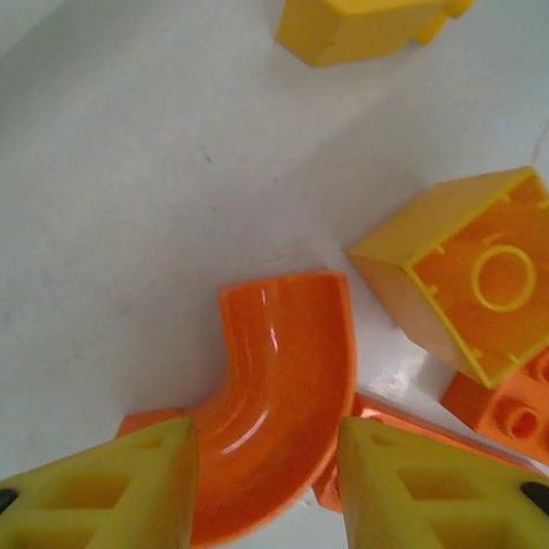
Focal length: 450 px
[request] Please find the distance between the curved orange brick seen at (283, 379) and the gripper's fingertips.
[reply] about 0.025m
